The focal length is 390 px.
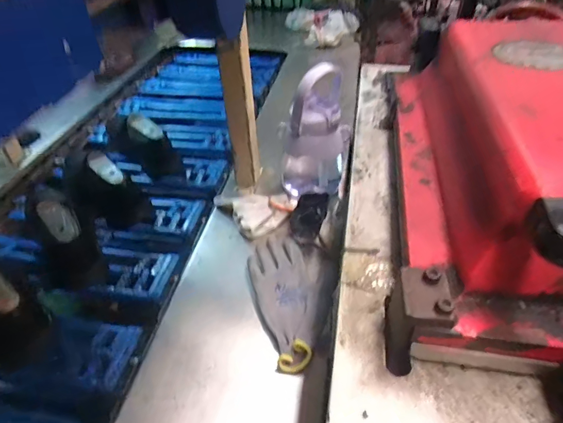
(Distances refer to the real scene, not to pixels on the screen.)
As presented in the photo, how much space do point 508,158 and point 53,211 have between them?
0.614 m

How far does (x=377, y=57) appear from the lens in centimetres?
147.2

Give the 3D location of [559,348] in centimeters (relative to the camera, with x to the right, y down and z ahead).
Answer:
(19.3, 9.5, 27.3)

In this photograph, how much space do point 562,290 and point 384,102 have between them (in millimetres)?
453

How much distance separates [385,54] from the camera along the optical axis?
144.0cm

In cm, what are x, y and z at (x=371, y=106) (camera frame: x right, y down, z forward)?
(15.0, -17.4, 65.3)

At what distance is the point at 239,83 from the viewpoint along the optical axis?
616 millimetres

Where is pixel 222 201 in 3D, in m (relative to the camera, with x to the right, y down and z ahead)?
(-0.104, -0.018, 0.698)

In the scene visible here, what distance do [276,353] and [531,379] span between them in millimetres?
277

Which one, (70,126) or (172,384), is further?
(70,126)

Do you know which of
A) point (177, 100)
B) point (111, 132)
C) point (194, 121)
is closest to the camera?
point (111, 132)

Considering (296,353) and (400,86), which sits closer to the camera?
(296,353)

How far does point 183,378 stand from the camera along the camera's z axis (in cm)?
46.6

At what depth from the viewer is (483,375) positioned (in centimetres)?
30.5

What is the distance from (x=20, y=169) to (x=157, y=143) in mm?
326

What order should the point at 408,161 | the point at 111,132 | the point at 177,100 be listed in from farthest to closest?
the point at 177,100 > the point at 111,132 > the point at 408,161

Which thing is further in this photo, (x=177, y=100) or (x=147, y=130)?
(x=177, y=100)

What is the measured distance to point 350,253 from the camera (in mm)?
407

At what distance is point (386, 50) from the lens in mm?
1429

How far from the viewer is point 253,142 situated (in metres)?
0.696

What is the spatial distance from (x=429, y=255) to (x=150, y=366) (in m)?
0.350

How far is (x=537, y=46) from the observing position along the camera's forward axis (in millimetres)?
459

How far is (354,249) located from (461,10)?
1.065 metres
